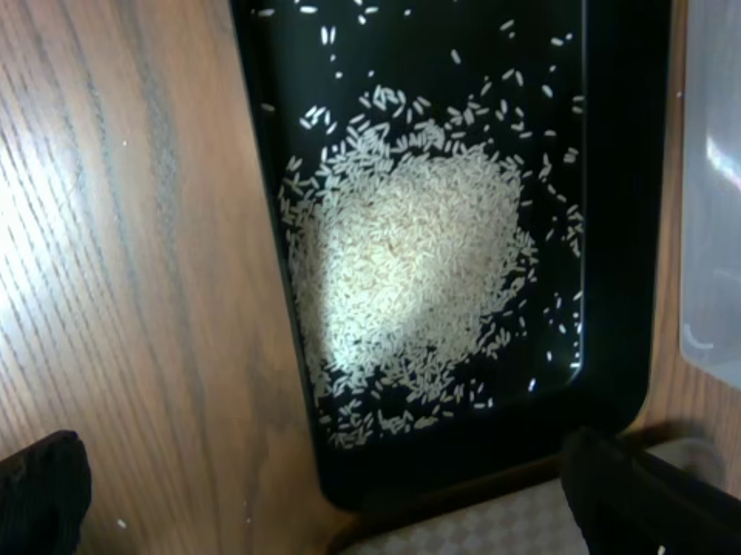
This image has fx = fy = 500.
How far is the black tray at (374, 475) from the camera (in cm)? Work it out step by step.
Physical size ≈ 19.2 cm
Edge pixels: (278, 255), (655, 255)
Apparent size = 655 − 278 = 377 px
Distance from the camera = focal length × physical size / apparent size = 500 × 19.2 / 377 = 25.5 cm
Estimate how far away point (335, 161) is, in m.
0.237
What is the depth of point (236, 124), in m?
0.225
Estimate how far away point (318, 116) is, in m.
0.230
